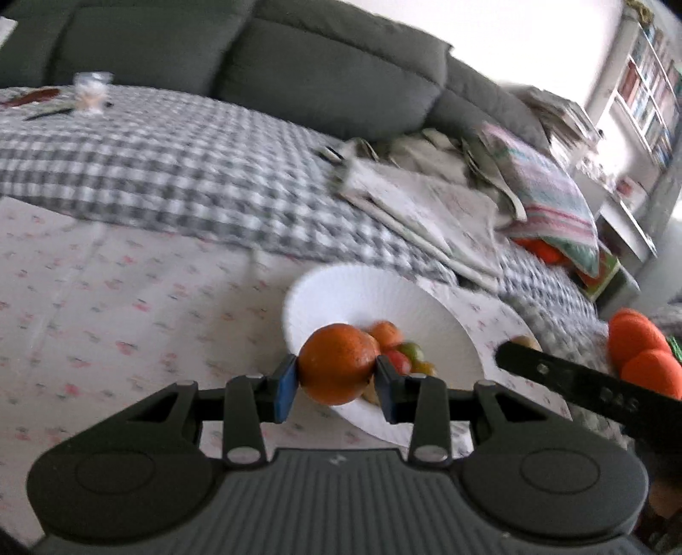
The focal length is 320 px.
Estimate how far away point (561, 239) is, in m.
0.572
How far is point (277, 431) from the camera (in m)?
0.222
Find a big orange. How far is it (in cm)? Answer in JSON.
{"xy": [337, 357], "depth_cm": 13.1}
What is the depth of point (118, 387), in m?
0.191
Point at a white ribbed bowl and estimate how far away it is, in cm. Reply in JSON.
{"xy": [358, 295], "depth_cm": 34.1}
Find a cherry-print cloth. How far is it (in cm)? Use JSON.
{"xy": [110, 315], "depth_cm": 23.0}
